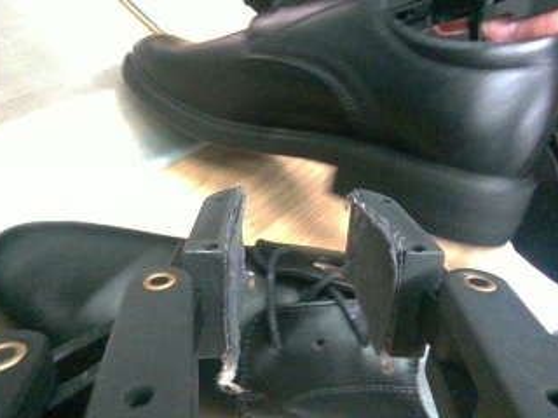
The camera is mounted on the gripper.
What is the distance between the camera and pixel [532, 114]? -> Approximately 17.5 cm.
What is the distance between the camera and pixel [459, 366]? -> Approximately 6.9 cm.
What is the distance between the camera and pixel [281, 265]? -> Approximately 16.9 cm.
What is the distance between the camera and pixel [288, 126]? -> Approximately 22.9 cm.
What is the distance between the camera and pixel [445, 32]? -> Approximately 19.9 cm.
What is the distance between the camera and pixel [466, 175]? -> Approximately 18.8 cm.
